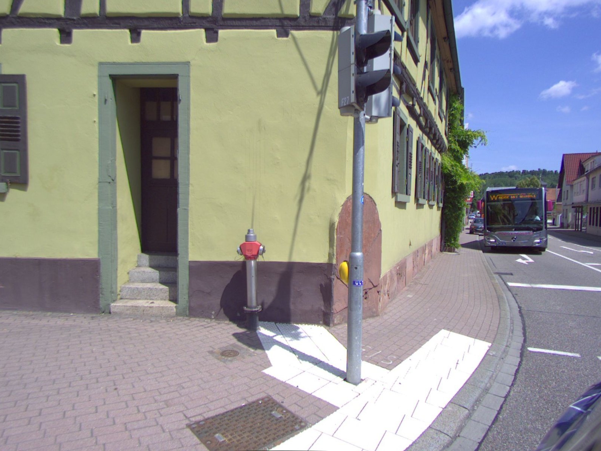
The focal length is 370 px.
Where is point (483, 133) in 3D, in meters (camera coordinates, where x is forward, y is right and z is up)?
(15.49, 7.39, 3.57)

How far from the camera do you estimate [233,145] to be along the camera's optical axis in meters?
4.86

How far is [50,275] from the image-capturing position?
4.88 m

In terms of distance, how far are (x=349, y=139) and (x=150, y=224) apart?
11.3 ft

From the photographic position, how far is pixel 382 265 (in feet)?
18.5

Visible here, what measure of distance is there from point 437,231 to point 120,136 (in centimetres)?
1187

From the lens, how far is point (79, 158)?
16.0ft

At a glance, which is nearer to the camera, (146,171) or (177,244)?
(177,244)

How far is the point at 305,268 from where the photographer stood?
4.92 metres

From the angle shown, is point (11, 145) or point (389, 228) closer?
point (11, 145)

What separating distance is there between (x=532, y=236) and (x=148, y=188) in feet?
56.1

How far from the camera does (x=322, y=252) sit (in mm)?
4933

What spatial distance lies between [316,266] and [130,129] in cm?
338

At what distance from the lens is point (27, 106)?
4.77 meters

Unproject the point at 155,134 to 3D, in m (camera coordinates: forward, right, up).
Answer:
(5.90, -2.35, 1.41)

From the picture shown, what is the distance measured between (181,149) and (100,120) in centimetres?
115

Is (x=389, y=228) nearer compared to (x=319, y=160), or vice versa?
(x=319, y=160)

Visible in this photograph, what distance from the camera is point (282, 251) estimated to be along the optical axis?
4.94 meters

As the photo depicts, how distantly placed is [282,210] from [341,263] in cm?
102

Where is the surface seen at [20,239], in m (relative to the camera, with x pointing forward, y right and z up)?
(4.89, -3.81, -0.19)

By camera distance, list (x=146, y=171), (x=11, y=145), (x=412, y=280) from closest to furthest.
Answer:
1. (x=11, y=145)
2. (x=146, y=171)
3. (x=412, y=280)

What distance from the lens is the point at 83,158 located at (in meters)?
4.86

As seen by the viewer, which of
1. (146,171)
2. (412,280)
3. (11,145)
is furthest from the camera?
(412,280)
